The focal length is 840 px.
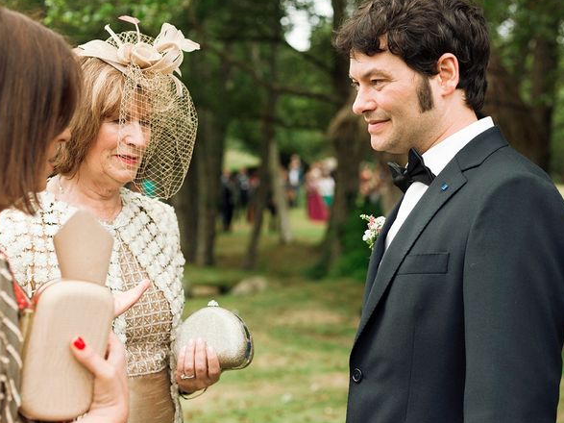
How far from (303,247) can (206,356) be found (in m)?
21.5

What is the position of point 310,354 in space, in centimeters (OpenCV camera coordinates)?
(37, 183, 1082)

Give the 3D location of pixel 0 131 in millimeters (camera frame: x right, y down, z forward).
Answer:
(-556, -158, 1666)

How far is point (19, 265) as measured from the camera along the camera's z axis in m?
2.91

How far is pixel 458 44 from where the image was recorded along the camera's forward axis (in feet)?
8.62

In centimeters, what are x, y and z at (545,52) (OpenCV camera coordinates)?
(406, -245, 1298)

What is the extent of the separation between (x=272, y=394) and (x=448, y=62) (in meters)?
6.90

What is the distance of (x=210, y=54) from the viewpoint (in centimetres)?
2000

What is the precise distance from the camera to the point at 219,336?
307 cm

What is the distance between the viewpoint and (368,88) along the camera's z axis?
2.68 meters

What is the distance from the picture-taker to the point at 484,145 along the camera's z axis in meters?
2.50

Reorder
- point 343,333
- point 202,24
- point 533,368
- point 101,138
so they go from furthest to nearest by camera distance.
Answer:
point 202,24, point 343,333, point 101,138, point 533,368

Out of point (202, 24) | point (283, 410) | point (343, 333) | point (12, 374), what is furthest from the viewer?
point (202, 24)

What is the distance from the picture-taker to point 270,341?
11.6 m

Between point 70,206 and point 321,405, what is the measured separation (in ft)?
19.2

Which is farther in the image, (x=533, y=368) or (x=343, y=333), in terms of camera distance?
(x=343, y=333)

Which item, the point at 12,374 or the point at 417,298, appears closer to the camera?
the point at 12,374

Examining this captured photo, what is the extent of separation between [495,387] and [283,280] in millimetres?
17079

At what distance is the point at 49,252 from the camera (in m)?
2.96

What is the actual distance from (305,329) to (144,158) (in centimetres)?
934

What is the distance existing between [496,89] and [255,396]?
4.90 m

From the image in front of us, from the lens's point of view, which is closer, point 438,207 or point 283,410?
point 438,207

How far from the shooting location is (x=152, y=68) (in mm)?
3137
